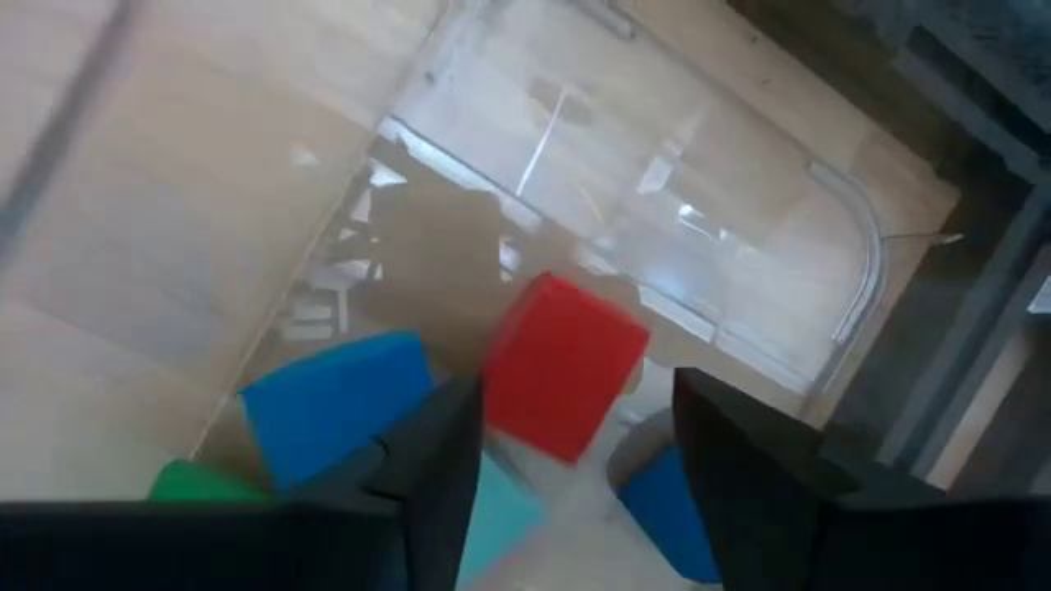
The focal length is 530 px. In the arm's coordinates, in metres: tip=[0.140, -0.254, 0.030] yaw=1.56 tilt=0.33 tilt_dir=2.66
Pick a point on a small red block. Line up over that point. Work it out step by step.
Small red block: pixel (567, 347)
Going straight down, the gripper lands at: (570, 375)
Gap right in the image ≈ 0.000 m
Gap up in the image ≈ 0.006 m
Image right, in the arm's axes = (cos(yaw), sin(yaw)) = (cos(1.56), sin(1.56)) = (0.011, 1.000)
Image up, in the arm's axes = (-sin(yaw), cos(yaw)) = (-1.000, 0.011)
Move = gap right * image right + gap up * image up = 0.000 * (0.011, 1.000) + 0.006 * (-1.000, 0.011) = (-0.006, 0.000) m
New position = tip + move = (0.140, -0.254) + (-0.006, 0.000) = (0.134, -0.254) m
Length of the move = sqrt((-0.006)^2 + 0.000^2) = 0.006 m
Lined up before the move (within 0.02 m)? 0.006 < 0.02, so yes
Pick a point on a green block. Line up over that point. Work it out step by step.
Green block: pixel (188, 483)
Going straight down, the gripper lands at: (570, 375)
Gap right in the image ≈ -0.084 m
Gap up in the image ≈ -0.023 m
Image right, in the arm's axes = (cos(yaw), sin(yaw)) = (cos(1.56), sin(1.56)) = (0.011, 1.000)
Image up, in the arm's axes = (-sin(yaw), cos(yaw)) = (-1.000, 0.011)
Move = gap right * image right + gap up * image up = -0.084 * (0.011, 1.000) + (-0.023) * (-1.000, 0.011) = (0.022, -0.084) m
New position = tip + move = (0.140, -0.254) + (0.022, -0.084) = (0.162, -0.338) m
Length of the move = sqrt(0.022^2 + (-0.084)^2) = 0.087 m
Lined up before the move (within 0.02 m)? 0.087 >= 0.02, so no
